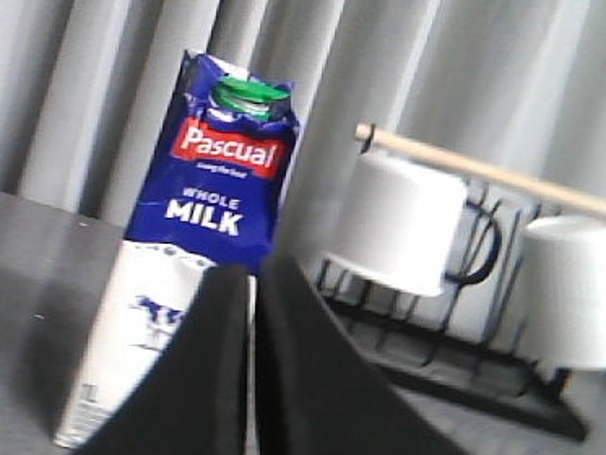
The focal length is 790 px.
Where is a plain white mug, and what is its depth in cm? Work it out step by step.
Position in the image: (400, 207)
Edge pixels: (379, 281), (418, 164)
Size in the image = sqrt((418 - 379)^2 + (281 - 164)^2) = 123 px
Actual size: about 9.0 cm
Distance from the camera = focal length * actual size / size in the image = 790 * 9.0 / 123 = 57.8 cm
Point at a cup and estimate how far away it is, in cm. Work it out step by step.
Position in the image: (577, 280)
Edge pixels: (599, 221), (599, 368)
Size in the image = 368 - 221 = 147 px
Actual size: about 10.7 cm
Distance from the camera = focal length * actual size / size in the image = 790 * 10.7 / 147 = 57.5 cm
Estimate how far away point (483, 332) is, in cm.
74.0
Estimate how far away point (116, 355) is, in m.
0.390
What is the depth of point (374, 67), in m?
0.803
